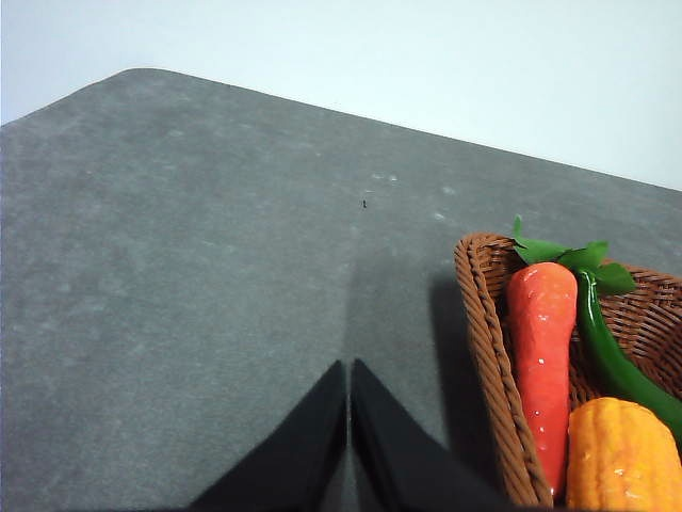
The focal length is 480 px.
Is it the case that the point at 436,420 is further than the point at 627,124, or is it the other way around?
the point at 627,124

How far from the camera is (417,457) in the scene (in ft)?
0.263

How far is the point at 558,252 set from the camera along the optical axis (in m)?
0.330

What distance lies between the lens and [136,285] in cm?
31.4

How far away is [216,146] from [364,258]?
22.9 centimetres

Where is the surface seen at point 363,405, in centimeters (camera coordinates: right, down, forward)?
(0.2, 3.1, 9.9)

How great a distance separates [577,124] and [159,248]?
0.622 m

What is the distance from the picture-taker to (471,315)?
0.260 metres

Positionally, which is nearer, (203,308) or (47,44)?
(203,308)

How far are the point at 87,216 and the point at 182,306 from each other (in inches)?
4.86

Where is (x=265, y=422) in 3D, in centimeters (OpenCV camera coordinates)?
(-4.6, 8.6, 24.9)

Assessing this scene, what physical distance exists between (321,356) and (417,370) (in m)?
0.061

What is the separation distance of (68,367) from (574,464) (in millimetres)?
250

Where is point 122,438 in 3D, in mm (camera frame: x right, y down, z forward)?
(-108, 85, 225)

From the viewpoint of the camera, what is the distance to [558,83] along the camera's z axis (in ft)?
2.253

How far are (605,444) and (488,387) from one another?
5.5 centimetres

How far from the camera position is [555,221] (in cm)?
55.2

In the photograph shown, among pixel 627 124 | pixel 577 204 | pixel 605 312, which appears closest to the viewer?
pixel 605 312

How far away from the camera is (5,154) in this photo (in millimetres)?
414

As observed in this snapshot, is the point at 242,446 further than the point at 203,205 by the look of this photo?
No

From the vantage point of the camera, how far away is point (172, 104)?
599 mm

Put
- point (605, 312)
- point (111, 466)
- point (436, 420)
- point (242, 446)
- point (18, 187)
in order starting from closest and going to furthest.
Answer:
point (111, 466)
point (242, 446)
point (436, 420)
point (605, 312)
point (18, 187)

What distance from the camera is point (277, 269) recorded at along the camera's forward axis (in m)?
0.361
